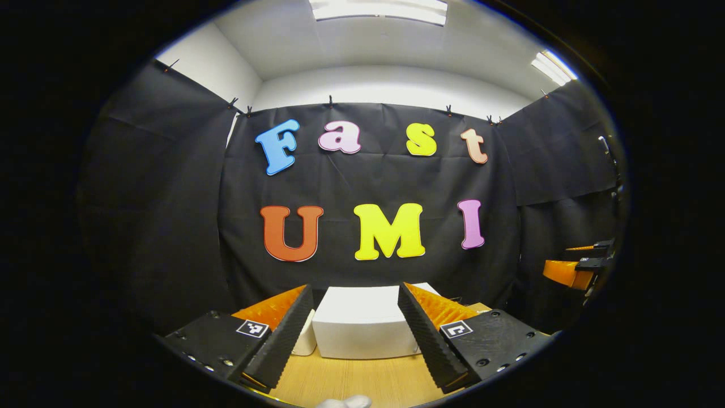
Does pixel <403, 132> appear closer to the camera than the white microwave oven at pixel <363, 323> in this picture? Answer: No.
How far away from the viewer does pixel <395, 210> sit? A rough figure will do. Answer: 83 centimetres.
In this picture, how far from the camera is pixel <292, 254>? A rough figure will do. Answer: 73 centimetres.
